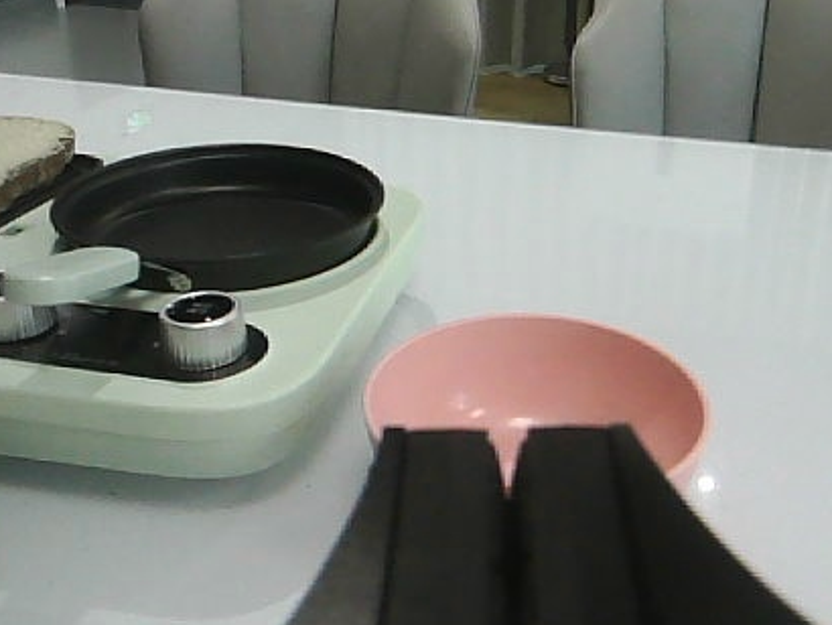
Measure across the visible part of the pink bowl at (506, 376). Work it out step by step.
Physical size ~ 13.1 cm
Edges: (366, 397), (705, 401)
Apparent size = sqrt((705 - 366)**2 + (401 - 397)**2) = 339 px
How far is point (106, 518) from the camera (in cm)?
40.1
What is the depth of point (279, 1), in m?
1.40
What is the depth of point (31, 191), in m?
0.56
